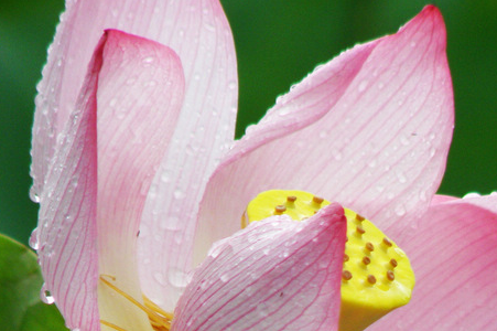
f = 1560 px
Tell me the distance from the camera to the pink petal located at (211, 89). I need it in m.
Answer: 0.332
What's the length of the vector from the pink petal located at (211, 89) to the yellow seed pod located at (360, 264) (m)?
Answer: 0.057
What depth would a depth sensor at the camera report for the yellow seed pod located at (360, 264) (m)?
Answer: 0.304
